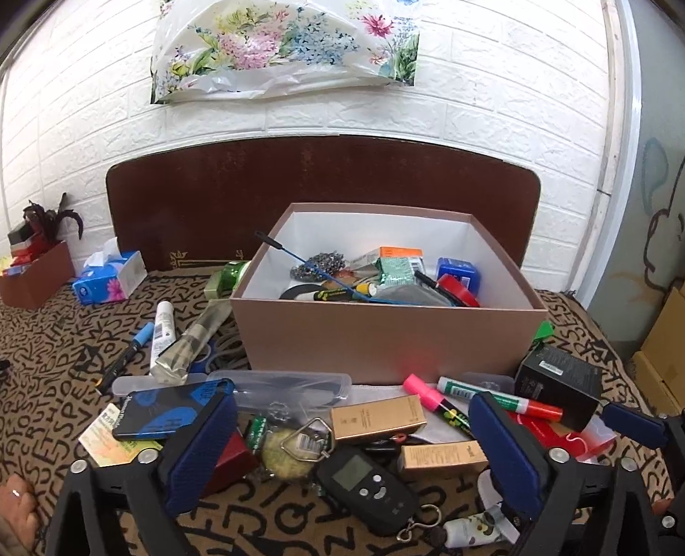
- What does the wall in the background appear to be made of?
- The wall appears to be made of brick or brick-patterned panelling with a white finish.
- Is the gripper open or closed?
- It is open.
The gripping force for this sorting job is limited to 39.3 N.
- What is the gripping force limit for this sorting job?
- The gripping force limit for this job is 39.3 N.
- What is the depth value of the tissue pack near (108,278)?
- about 37.1 cm
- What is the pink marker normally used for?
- It is normally used for writing, drawing or highlighting.
